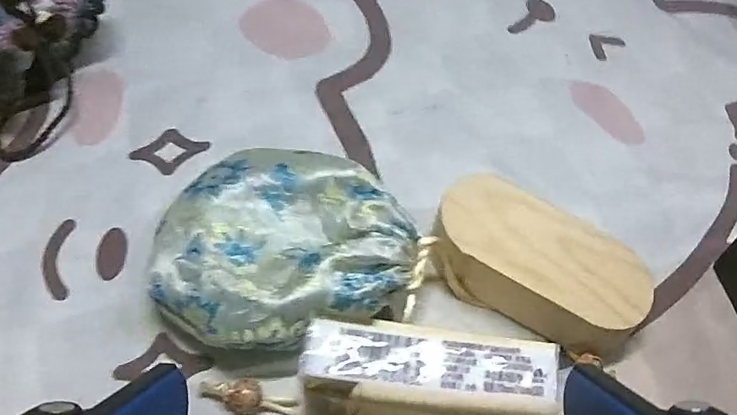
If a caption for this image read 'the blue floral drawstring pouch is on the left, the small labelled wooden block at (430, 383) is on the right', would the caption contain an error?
no
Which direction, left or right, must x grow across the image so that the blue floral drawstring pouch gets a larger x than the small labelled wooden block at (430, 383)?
left
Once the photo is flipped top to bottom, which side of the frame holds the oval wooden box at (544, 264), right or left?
right
